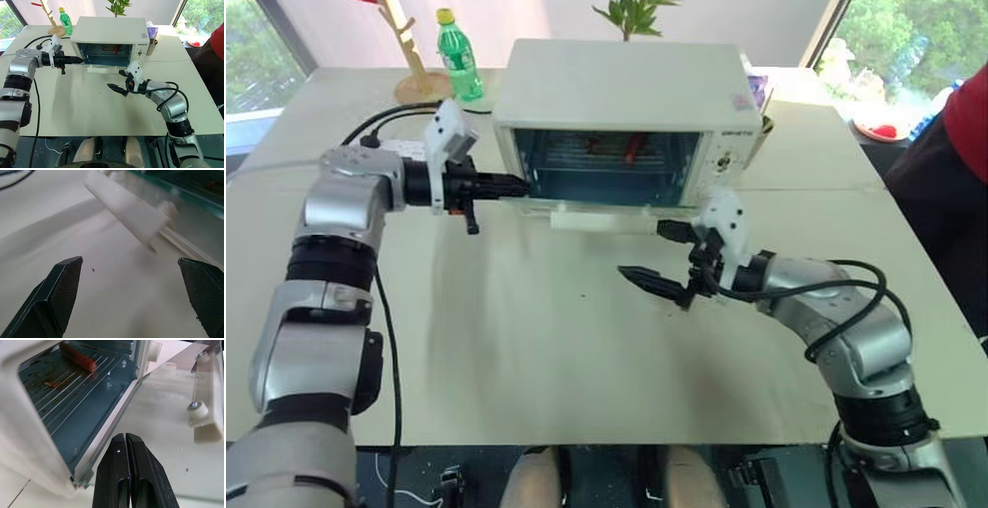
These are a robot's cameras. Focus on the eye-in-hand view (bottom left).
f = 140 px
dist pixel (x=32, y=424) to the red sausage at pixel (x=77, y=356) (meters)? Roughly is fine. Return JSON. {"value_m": 0.21}
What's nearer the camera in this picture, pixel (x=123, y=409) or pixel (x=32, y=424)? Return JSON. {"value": "pixel (x=32, y=424)"}
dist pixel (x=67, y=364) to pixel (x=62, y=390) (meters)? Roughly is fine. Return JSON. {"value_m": 0.07}
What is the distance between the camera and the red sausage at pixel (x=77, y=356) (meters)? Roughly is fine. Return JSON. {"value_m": 0.24}
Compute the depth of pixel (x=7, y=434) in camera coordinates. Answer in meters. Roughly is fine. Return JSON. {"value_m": 0.07}
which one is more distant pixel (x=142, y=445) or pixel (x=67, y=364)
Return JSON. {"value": "pixel (x=67, y=364)"}
